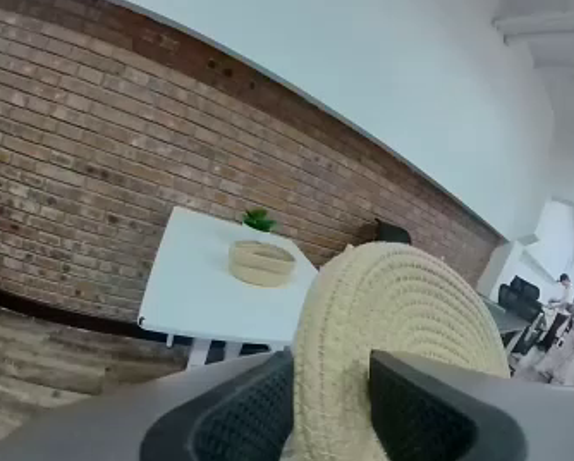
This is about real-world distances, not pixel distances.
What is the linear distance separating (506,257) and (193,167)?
3.123 metres

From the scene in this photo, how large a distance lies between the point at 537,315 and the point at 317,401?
290.9 cm

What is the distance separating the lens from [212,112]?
1.082 m

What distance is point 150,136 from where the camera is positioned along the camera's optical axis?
102.8 cm

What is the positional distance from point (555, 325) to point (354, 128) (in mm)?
4539

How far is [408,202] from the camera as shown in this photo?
1652mm

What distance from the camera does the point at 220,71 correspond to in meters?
1.029

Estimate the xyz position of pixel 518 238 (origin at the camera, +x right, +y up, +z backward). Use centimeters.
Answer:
(254.4, -10.4, -221.1)

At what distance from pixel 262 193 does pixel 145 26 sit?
910 millimetres

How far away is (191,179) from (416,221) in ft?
4.967

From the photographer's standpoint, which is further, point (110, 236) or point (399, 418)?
point (110, 236)

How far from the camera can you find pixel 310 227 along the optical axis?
1.449 meters

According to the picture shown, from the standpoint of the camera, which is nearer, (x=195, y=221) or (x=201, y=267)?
(x=201, y=267)

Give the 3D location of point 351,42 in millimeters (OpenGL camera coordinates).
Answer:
(276, 885, -1025)

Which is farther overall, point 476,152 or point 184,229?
point 476,152

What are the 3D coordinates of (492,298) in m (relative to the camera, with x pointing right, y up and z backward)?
(2.253, -0.787, -2.306)

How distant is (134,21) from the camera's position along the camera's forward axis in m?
0.836

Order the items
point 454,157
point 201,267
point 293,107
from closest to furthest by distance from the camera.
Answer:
1. point 201,267
2. point 293,107
3. point 454,157

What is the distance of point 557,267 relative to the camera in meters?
3.140

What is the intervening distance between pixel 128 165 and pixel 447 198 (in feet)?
6.849

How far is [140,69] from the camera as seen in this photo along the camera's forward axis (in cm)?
91.8

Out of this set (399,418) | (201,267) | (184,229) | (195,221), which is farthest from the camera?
(195,221)

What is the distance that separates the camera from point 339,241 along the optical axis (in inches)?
61.04
